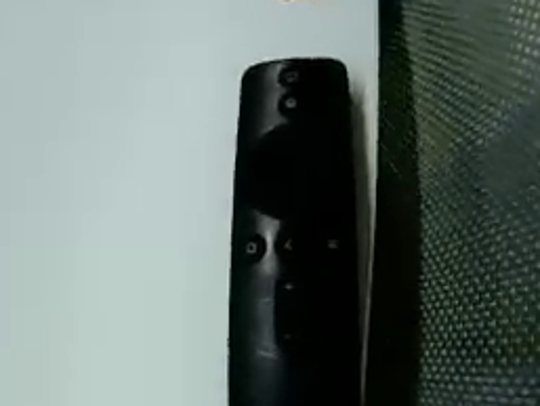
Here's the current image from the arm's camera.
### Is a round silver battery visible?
No.

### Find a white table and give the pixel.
[7, 200]

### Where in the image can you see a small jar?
No small jar in this image.

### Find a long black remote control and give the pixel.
[293, 242]

